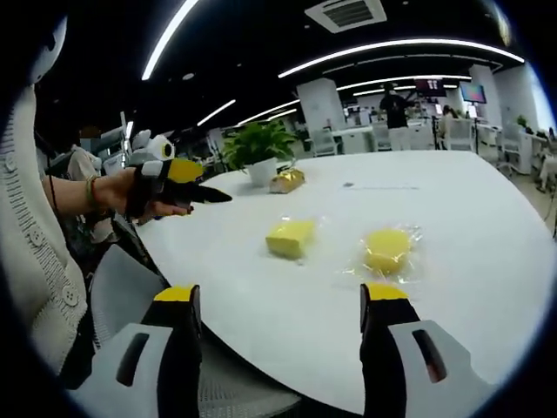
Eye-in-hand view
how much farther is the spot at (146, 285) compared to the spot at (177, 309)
~0.21 m.
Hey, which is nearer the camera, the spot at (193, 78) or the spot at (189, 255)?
The spot at (189, 255).
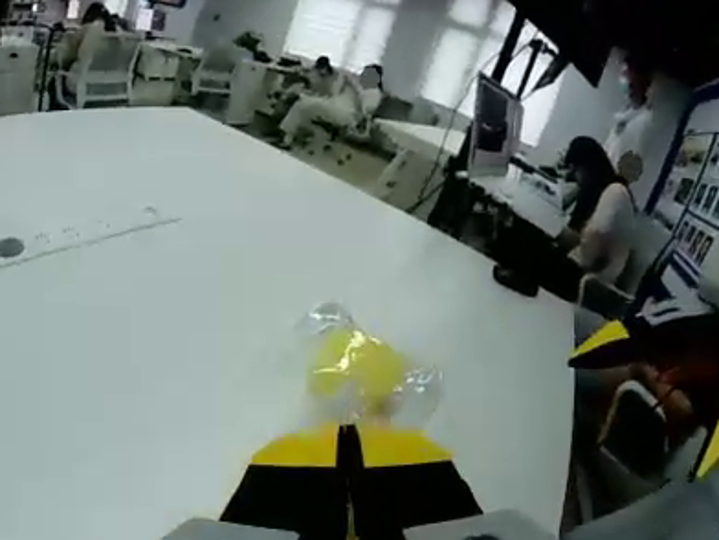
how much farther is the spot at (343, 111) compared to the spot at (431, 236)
~2.94 m.
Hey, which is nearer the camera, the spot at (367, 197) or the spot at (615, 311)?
The spot at (367, 197).
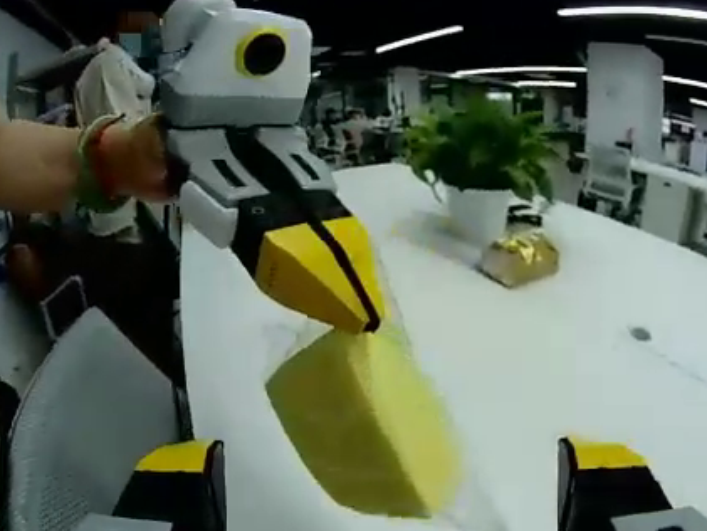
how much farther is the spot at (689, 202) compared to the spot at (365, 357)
~1.74 m.
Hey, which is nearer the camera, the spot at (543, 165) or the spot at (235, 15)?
The spot at (235, 15).
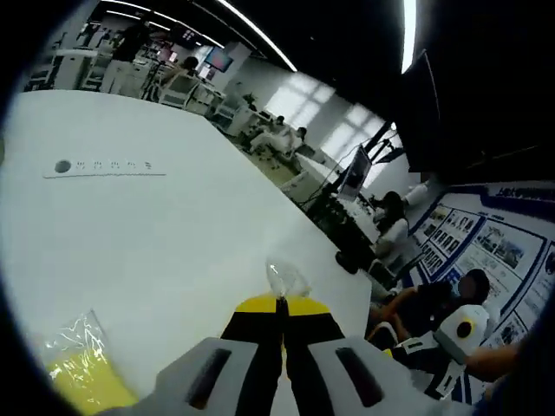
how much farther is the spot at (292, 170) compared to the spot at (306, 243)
~4.11 m.
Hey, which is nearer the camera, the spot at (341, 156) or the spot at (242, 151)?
The spot at (242, 151).
